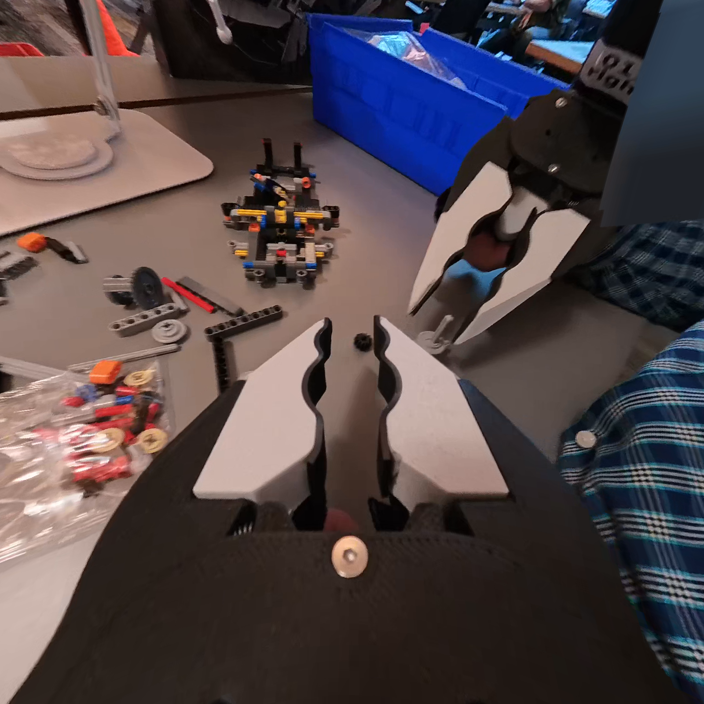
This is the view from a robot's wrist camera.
please estimate depth for the small black gear at x=359, y=340
(Unit: cm)
Answer: 21.3 centimeters
camera to the blue bin at x=400, y=106 distance pls
(Unit: cm)
Answer: 33.4 centimeters
Can you tell how far the grey table at x=381, y=266 is from the camera? (Unit: cm)
Answer: 27.4 centimeters
Checking: how far is the half-built lego chassis at x=280, y=224 from my camera right now? (Unit: cm)
Answer: 24.5 centimeters
